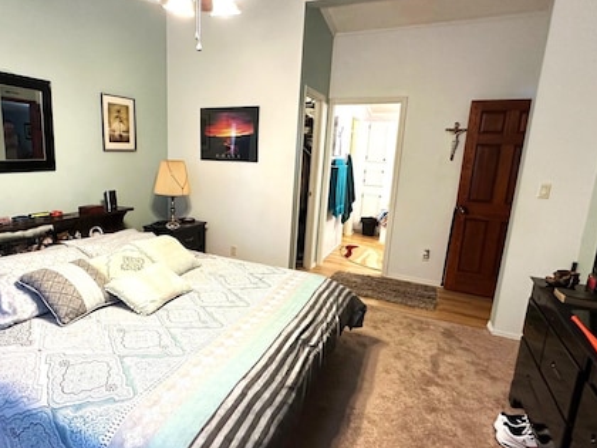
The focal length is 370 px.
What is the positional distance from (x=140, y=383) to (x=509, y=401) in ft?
7.04

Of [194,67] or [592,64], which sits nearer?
[592,64]

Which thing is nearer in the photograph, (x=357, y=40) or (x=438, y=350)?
(x=438, y=350)

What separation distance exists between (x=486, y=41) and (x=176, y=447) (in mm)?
4244

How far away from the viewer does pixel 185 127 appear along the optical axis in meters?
3.75

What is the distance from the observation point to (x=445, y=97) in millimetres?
4036

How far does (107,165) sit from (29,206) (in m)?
0.77

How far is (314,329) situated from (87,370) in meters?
1.09

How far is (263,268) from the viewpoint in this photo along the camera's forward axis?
262 centimetres

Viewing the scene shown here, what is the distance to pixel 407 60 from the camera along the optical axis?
4.08 metres

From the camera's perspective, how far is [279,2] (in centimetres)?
327

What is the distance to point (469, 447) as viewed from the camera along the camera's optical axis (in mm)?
2000

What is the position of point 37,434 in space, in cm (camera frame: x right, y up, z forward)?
(-85, -69, 111)

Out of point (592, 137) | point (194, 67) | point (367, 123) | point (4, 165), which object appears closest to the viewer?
point (4, 165)

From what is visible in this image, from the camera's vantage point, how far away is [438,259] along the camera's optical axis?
4358 mm

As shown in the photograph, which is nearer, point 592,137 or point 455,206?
point 592,137

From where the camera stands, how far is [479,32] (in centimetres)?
383

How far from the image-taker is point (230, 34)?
344 centimetres

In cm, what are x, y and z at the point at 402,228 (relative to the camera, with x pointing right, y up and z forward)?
(115, -4, 443)

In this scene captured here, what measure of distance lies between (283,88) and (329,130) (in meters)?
1.19

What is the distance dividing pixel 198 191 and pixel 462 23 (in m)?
3.10

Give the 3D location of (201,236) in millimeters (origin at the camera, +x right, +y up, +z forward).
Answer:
(-1017, -128, 3699)

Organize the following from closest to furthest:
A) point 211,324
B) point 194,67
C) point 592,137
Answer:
point 211,324
point 592,137
point 194,67
